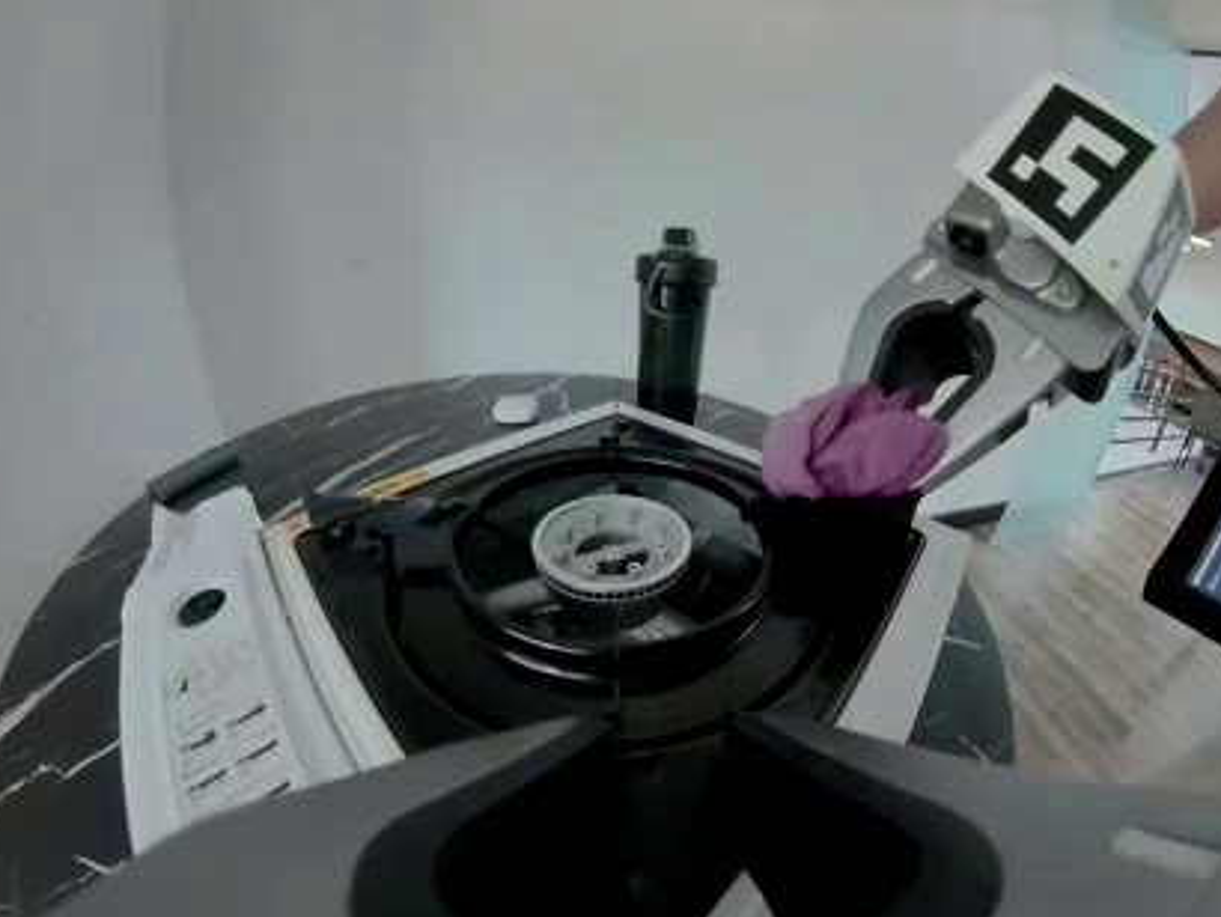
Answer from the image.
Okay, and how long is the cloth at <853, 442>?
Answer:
About 8.4 cm
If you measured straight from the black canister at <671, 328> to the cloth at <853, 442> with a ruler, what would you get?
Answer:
About 31.5 cm
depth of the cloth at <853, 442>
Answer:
About 18.4 cm
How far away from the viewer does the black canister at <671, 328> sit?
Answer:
About 45.0 cm
